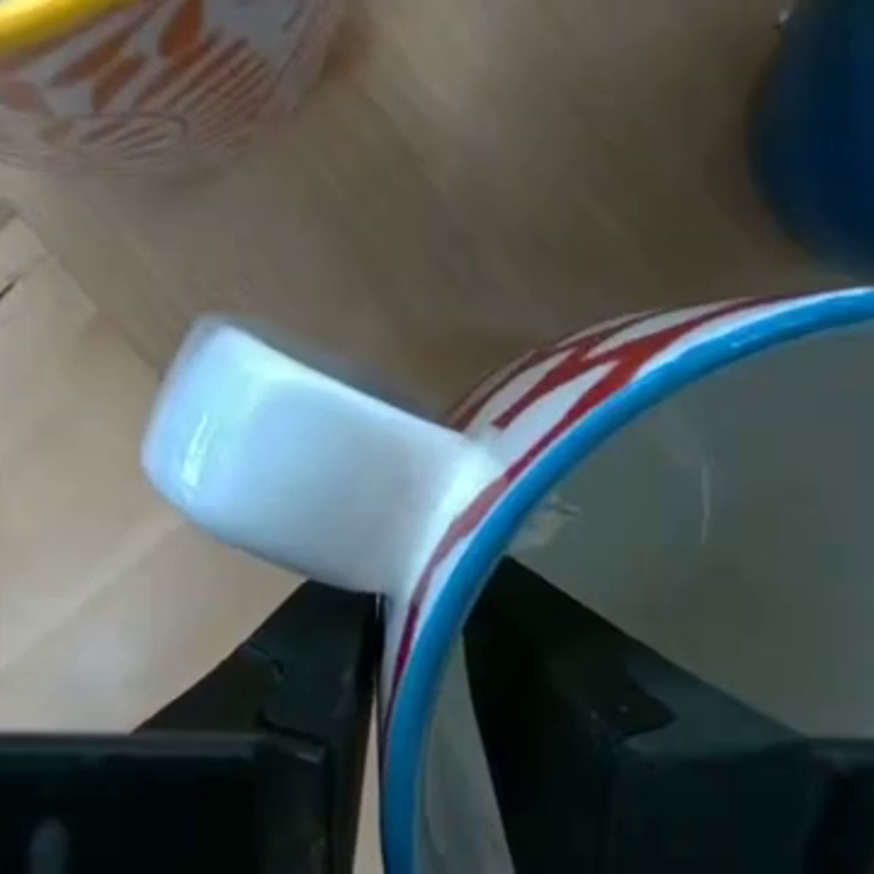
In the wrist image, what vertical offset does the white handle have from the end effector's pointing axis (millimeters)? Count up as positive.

23

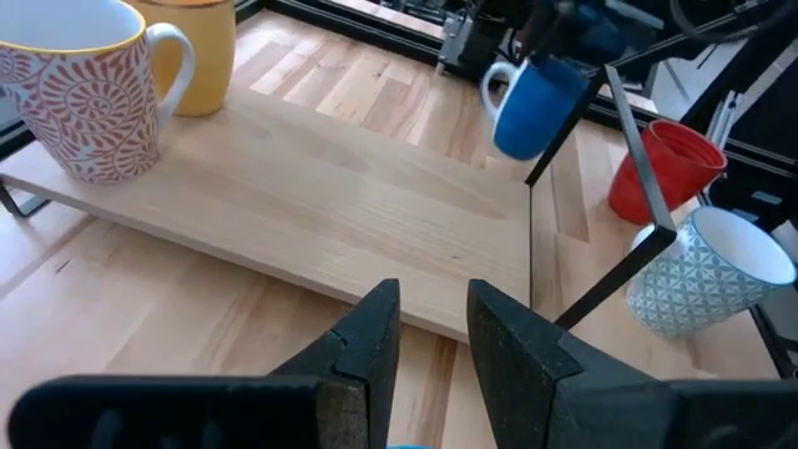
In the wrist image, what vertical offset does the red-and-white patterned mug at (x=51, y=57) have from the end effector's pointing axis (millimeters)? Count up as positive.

68

